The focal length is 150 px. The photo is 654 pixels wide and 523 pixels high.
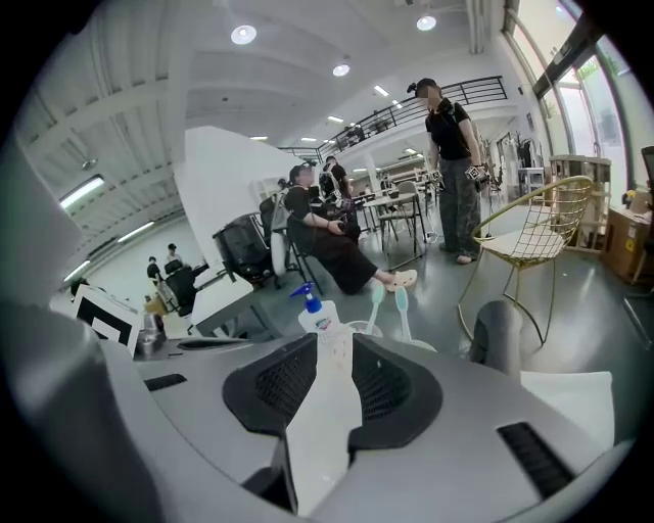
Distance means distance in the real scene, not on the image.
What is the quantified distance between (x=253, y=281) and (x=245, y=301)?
5.280 feet

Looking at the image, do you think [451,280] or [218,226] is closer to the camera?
[451,280]

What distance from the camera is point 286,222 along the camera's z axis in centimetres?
125.9

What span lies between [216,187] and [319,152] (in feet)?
17.11

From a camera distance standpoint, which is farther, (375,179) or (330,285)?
(375,179)

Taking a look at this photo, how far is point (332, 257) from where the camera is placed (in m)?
1.16

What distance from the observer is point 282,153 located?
3718mm

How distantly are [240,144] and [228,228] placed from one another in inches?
97.23

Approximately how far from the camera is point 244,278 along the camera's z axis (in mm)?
2382

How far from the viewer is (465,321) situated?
684 mm

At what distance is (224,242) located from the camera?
2.29 m

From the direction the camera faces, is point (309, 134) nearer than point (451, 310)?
No

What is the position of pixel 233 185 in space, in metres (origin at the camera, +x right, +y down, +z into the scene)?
(-2.152, -1.600, 2.747)

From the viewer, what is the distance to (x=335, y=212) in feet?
4.54

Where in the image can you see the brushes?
[375,303]

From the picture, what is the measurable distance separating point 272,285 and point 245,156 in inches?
125.93

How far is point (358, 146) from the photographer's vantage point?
5030 millimetres

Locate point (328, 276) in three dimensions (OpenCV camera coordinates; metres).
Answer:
(-0.072, 0.181, 1.759)
